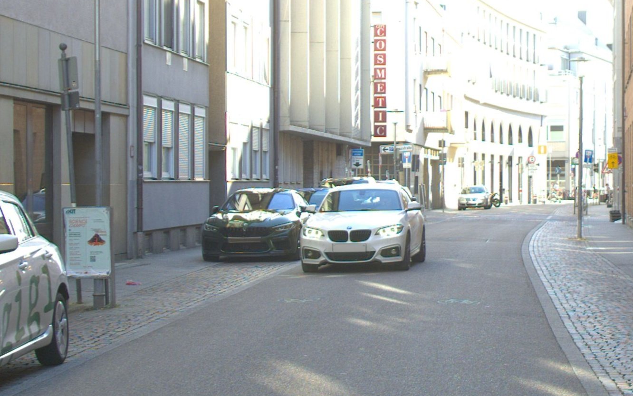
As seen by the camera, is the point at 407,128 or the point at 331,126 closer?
the point at 331,126

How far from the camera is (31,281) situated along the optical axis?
12.2 meters

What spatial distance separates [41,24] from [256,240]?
7575 mm

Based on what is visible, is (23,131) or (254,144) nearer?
(23,131)

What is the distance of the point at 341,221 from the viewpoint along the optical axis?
2638cm

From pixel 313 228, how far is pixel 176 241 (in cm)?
791

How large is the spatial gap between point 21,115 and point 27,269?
474 inches

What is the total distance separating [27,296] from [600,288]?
11952 mm

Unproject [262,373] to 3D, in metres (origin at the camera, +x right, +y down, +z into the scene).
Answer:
(-0.41, 1.31, 12.25)

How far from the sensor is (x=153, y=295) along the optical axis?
861 inches

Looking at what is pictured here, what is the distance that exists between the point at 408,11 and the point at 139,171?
1986 inches

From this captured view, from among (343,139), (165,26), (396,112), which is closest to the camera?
(165,26)

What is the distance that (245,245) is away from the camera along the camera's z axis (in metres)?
31.2

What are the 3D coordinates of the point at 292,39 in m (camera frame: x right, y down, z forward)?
(-0.68, -4.60, 47.61)

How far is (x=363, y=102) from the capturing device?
6207 centimetres

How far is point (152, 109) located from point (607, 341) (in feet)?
56.6

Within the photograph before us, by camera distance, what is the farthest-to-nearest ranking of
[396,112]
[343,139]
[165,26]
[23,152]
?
[396,112]
[343,139]
[165,26]
[23,152]

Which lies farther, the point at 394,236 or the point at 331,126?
the point at 331,126

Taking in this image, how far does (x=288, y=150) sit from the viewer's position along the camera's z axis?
1870 inches

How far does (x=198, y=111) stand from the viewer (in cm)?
3573

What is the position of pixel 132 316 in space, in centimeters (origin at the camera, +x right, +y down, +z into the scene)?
(-205, 132, 1828)

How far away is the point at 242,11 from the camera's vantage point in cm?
4066

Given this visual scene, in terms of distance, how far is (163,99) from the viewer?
32.4m
